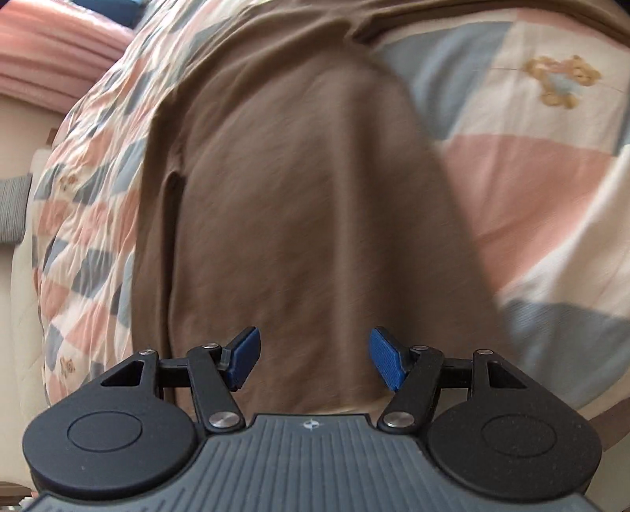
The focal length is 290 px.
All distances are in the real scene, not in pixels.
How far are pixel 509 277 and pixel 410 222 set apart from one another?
7.3 centimetres

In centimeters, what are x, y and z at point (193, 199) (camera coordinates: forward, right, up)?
(32.0, -14.1, 7.9)

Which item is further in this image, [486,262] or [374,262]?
[374,262]

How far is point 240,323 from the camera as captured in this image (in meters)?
0.257

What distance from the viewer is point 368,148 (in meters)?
0.198

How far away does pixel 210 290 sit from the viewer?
285mm

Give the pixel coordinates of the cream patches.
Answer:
(558, 80)

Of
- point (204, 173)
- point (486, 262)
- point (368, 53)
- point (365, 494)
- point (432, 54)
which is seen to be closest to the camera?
point (365, 494)

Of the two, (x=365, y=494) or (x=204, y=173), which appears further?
(x=204, y=173)

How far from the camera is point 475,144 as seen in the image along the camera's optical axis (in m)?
0.165

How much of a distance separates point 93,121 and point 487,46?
112.2 centimetres

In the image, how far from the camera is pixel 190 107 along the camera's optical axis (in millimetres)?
381

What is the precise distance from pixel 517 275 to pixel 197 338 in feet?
0.982

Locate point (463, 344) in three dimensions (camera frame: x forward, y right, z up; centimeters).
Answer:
(15.4, 8.9, -4.6)

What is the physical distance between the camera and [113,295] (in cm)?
46.0

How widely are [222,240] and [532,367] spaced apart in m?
0.276

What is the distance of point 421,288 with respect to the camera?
0.568ft

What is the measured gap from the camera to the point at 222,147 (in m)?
0.302
